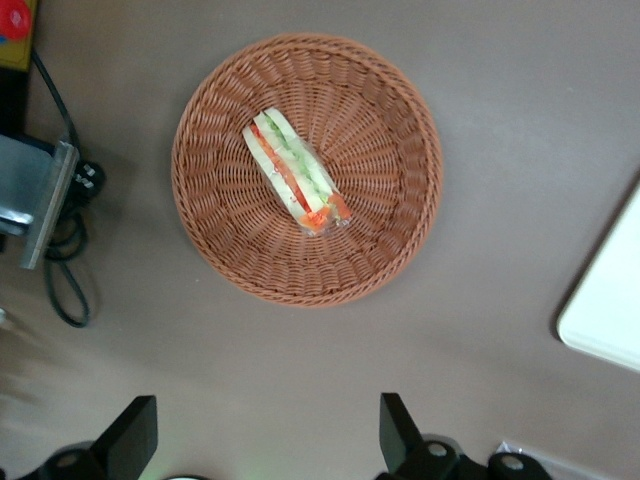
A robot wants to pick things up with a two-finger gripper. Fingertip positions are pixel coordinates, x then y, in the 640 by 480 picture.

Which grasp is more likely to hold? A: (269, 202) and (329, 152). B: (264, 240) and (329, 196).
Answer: A

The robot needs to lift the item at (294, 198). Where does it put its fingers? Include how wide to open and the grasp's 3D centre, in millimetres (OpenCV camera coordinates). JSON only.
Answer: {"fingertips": [[268, 196], [324, 150]], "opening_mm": 73, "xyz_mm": [-26, -71, 387]}

